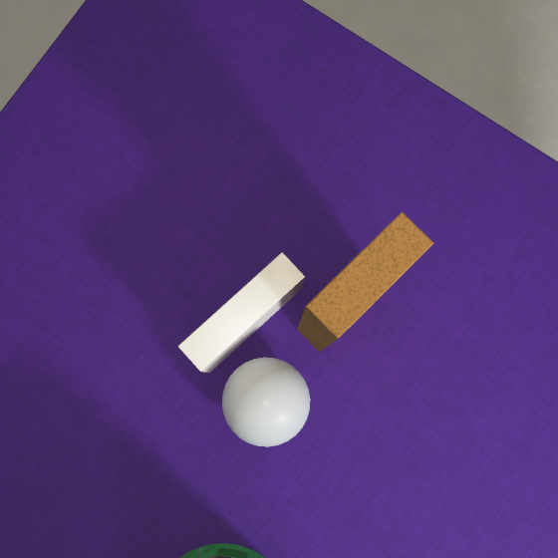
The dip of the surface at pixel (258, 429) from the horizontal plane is 38°.
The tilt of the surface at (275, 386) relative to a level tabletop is 25°.
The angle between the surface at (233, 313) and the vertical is 90°.
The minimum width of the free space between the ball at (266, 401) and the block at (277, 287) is 1.4 centimeters.
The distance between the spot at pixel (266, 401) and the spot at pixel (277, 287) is 8.2 centimeters.
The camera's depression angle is 82°.
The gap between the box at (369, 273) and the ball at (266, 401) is 2.4 centimeters.
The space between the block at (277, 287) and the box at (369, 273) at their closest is 2.1 centimeters.
